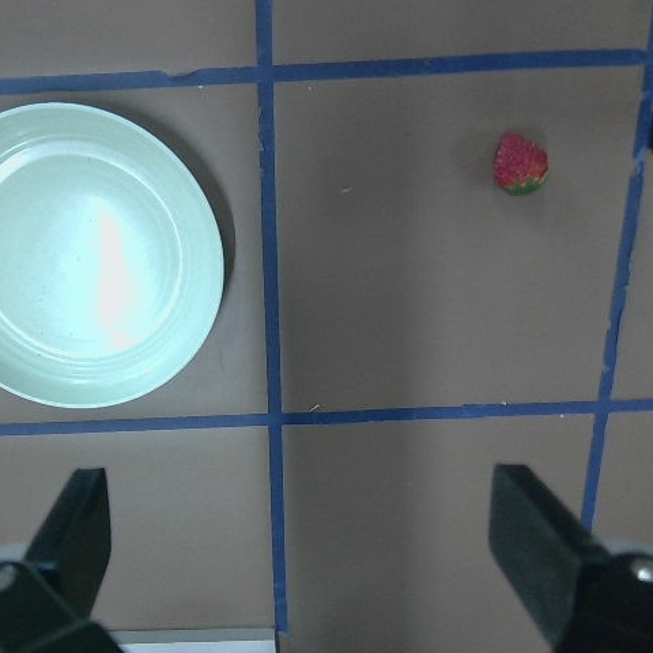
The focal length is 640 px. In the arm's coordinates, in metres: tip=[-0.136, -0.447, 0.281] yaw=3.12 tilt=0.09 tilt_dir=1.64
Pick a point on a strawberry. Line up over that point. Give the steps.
Strawberry: pixel (521, 162)
Going straight down, the gripper lands at: (275, 259)
Gap right in the image ≈ 0.149 m
Gap up in the image ≈ 0.062 m
Image right, in the arm's axes = (cos(yaw), sin(yaw)) = (cos(3.12), sin(3.12)) = (-1.000, 0.022)
Image up, in the arm's axes = (-sin(yaw), cos(yaw)) = (-0.022, -1.000)
Move = gap right × image right + gap up × image up = 0.149 × (-1.000, 0.022) + 0.062 × (-0.022, -1.000) = (-0.150, -0.059) m
Target = tip + move = (-0.136, -0.447) + (-0.150, -0.059) = (-0.286, -0.506) m
Distance to move = √((-0.150)² + (-0.059)²) = 0.161 m
Lined up before moving (within 0.02 m)? 0.161 ≥ 0.02, so no
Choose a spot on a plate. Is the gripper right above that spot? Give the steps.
Plate: pixel (68, 257)
Going straight down, the gripper lands at: (275, 259)
Gap right in the image ≈ -0.139 m
Gap up in the image ≈ 0.004 m
Image right, in the arm's axes = (cos(yaw), sin(yaw)) = (cos(3.12), sin(3.12)) = (-1.000, 0.022)
Image up, in the arm's axes = (-sin(yaw), cos(yaw)) = (-0.022, -1.000)
Move = gap right × image right + gap up × image up = -0.139 × (-1.000, 0.022) + 0.004 × (-0.022, -1.000) = (0.139, -0.007) m
Target = tip + move = (-0.136, -0.447) + (0.139, -0.007) = (0.003, -0.454) m
Distance to move = √(0.139² + (-0.007)²) = 0.139 m
Lined up (within 0.02 m)? 0.139 ≥ 0.02, so no
